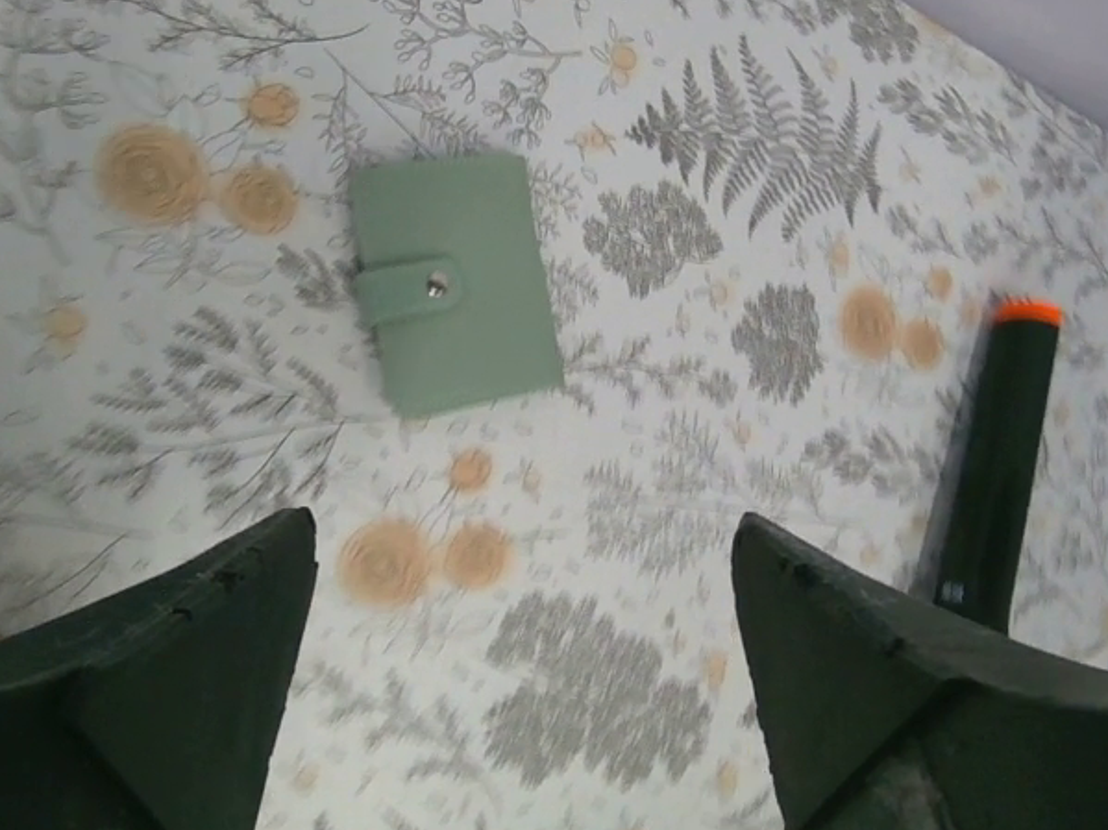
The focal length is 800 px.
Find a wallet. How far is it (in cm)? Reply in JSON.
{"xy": [452, 280], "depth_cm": 33.7}
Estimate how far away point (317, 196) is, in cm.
33.1
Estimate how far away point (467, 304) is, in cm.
34.8
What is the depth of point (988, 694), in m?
0.07
